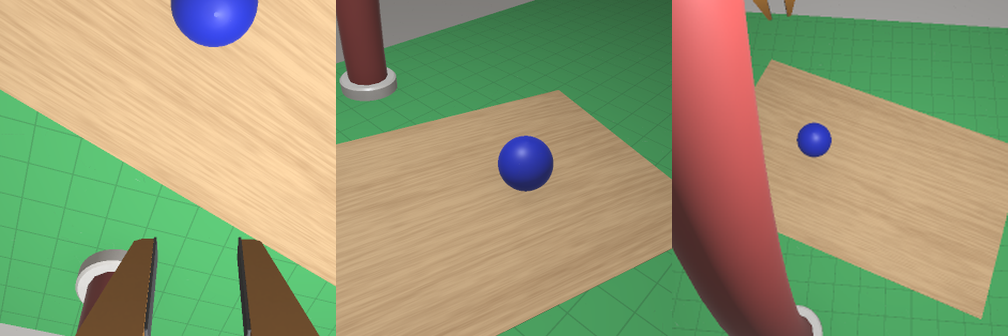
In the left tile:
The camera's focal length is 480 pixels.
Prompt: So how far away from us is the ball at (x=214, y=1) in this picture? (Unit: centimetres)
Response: around 33.0 cm

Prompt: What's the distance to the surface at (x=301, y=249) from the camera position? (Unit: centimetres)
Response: around 53.9 cm

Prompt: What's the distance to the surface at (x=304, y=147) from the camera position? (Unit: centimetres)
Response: around 46.6 cm

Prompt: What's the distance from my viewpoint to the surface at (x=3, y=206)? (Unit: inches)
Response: around 20.5 in

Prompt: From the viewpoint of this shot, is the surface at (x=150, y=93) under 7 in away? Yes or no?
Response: no

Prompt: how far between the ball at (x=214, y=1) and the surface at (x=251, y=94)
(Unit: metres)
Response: around 0.126 m

